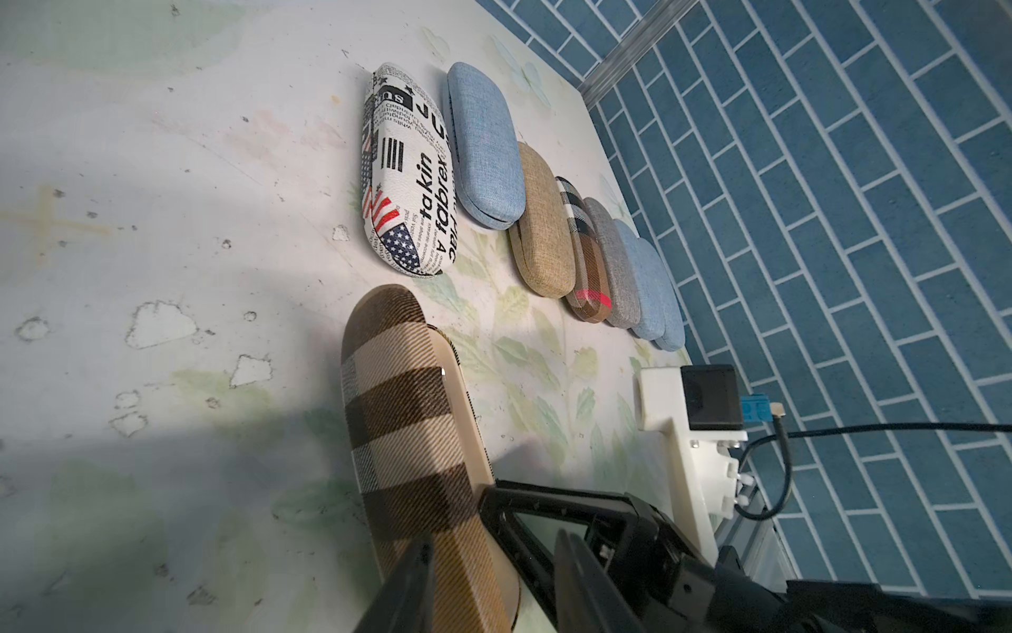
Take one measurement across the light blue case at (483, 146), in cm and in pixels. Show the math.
Real span ≈ 14.9 cm
Edges: (471, 66), (496, 229)
Span in pixels = √((496 − 471)² + (229 − 66)²) = 165 px
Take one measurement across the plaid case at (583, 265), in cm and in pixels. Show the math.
Real span ≈ 14.4 cm
Edges: (573, 185), (591, 322)
Span in pixels = √((591 − 573)² + (322 − 185)²) = 138 px
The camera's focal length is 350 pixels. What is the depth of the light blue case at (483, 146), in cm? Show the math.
Distance from the camera = focal length × real span / span in pixels = 350 × 14.9 / 165 = 31.6 cm
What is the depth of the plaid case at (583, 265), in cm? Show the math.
Distance from the camera = focal length × real span / span in pixels = 350 × 14.4 / 138 = 36.5 cm
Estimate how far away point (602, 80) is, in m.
0.692
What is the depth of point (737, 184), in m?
0.571
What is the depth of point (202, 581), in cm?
12.5
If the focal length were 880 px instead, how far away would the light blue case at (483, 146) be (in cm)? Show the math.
Distance from the camera = focal length × real span / span in pixels = 880 × 14.9 / 165 = 79.5 cm
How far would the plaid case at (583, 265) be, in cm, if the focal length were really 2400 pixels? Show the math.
Distance from the camera = focal length × real span / span in pixels = 2400 × 14.4 / 138 = 250.4 cm
